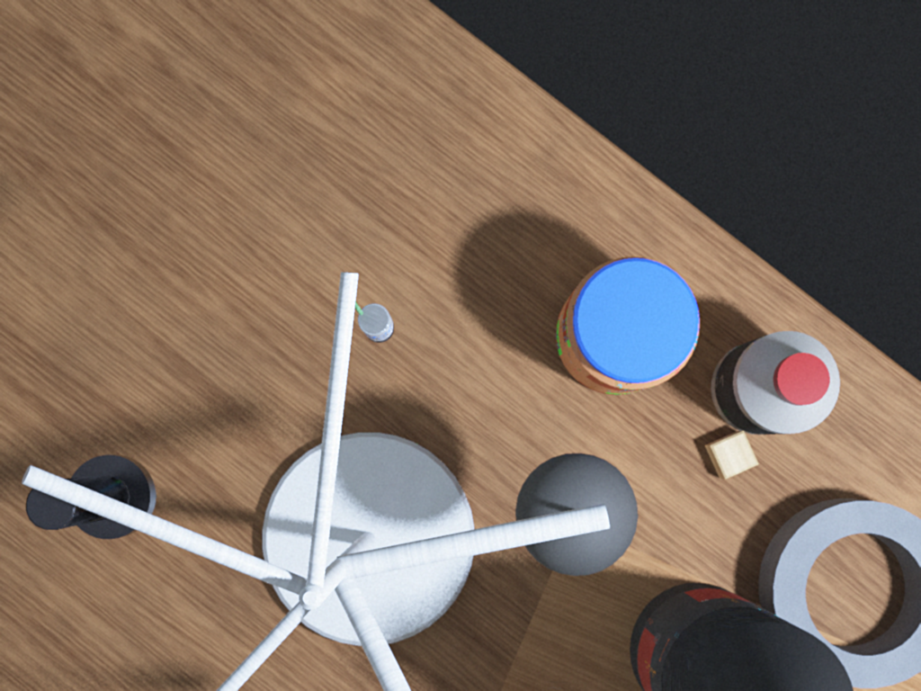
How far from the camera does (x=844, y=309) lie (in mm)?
1701

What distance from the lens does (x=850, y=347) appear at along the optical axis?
1.023 metres

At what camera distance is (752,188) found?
170.9 centimetres

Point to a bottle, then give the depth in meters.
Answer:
(776, 384), 0.890 meters

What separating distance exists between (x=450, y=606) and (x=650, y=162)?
0.822 m

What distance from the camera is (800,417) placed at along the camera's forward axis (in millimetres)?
912

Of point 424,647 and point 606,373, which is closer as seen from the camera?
point 606,373

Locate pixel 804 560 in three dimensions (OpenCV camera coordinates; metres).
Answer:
(0.214, 0.134, 0.966)

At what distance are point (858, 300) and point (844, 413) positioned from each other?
0.712m

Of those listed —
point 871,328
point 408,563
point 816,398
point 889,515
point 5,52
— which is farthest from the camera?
point 871,328

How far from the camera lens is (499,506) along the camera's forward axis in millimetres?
1016

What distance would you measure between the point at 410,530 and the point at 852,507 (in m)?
0.279

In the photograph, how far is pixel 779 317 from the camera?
1.025 m

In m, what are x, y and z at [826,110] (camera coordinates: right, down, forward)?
(0.404, -0.260, 1.715)

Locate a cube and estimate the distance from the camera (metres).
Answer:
(731,454), 0.995 metres

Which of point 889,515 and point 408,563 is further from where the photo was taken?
point 889,515

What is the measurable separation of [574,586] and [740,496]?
124 millimetres

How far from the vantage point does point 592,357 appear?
897 millimetres

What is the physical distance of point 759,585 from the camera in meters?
1.010
